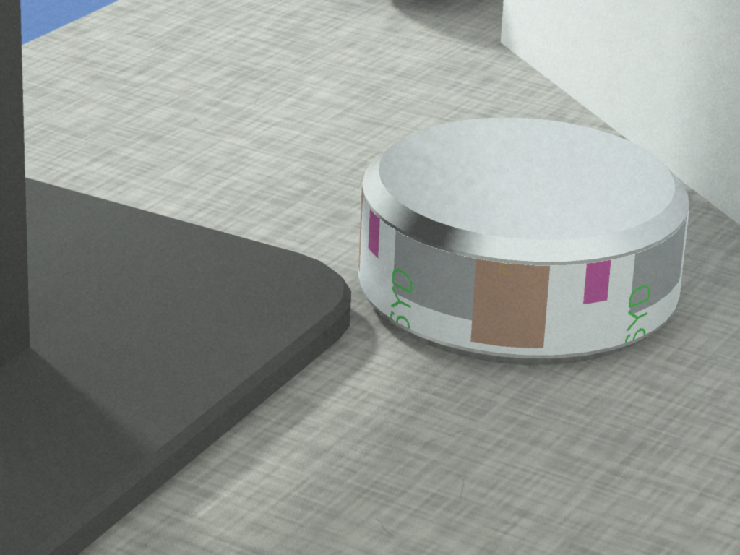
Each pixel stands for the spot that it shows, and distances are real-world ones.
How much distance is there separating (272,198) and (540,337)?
0.121 m

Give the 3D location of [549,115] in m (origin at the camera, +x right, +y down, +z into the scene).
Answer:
(0.056, -0.051, 0.754)

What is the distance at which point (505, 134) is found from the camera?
2.132 feet

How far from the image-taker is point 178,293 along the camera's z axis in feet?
2.014

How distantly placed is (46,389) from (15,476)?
40mm

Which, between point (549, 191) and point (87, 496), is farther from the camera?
point (549, 191)

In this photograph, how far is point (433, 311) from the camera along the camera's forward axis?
0.605 metres

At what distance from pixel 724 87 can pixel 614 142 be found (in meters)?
0.052

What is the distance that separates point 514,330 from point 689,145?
13.2cm

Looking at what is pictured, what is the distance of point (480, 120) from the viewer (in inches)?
25.91

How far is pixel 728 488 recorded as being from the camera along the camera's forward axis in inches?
21.99

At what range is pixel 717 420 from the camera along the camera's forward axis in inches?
23.08

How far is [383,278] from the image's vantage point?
61.5 centimetres

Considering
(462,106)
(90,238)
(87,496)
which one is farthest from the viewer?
(462,106)

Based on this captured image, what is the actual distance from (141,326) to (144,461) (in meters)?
0.064

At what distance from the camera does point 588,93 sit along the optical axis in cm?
75.8

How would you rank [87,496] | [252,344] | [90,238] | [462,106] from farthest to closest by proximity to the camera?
[462,106]
[90,238]
[252,344]
[87,496]

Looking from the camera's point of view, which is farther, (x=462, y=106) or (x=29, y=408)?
(x=462, y=106)

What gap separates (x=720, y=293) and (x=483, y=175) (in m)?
0.075

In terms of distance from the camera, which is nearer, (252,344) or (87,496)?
(87,496)

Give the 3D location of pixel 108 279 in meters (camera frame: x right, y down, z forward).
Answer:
(-0.067, 0.000, 0.619)

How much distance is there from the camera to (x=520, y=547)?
533 millimetres

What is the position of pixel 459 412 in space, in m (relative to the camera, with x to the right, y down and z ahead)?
(0.022, 0.033, 0.585)
